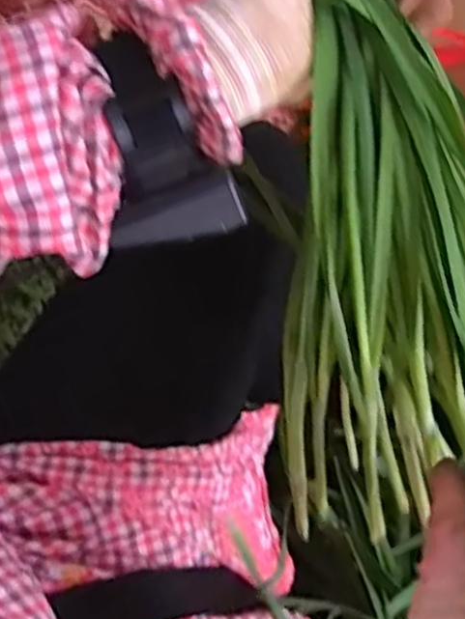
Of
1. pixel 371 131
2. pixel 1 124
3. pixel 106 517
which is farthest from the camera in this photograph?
pixel 106 517

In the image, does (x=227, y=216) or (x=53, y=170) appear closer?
(x=53, y=170)

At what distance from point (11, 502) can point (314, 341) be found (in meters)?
0.184

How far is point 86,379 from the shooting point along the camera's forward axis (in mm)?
606

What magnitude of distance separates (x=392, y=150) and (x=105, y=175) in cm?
13.8

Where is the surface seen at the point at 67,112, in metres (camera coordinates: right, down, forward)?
(-0.069, -0.083, 0.303)

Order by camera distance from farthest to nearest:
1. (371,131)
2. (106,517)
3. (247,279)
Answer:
(247,279)
(106,517)
(371,131)

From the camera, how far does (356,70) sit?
346 millimetres

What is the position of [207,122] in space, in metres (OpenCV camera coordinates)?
(-0.012, -0.088, 0.331)

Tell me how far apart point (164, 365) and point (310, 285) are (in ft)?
0.821

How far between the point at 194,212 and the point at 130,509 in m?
0.179

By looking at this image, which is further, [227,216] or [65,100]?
[227,216]

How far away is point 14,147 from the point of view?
28.8cm

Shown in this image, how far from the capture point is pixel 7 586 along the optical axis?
31.6 cm

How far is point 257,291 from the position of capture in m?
0.593

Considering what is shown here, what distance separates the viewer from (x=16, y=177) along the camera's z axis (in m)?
0.290

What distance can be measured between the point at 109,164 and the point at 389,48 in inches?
5.75

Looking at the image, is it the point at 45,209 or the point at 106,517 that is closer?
the point at 45,209

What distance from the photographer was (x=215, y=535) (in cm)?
46.9

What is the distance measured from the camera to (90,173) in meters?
0.320

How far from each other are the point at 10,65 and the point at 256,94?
0.111 m

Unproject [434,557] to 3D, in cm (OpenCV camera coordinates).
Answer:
(7.8, 9.4, 28.3)

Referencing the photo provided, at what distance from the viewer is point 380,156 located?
1.138 feet
